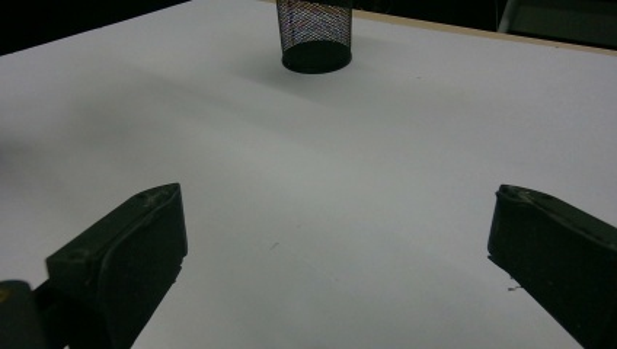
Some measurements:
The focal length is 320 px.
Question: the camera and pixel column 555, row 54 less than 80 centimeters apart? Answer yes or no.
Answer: yes

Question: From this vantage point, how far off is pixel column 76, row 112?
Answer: 32.1 centimeters

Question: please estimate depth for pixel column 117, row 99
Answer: 33.7 centimeters

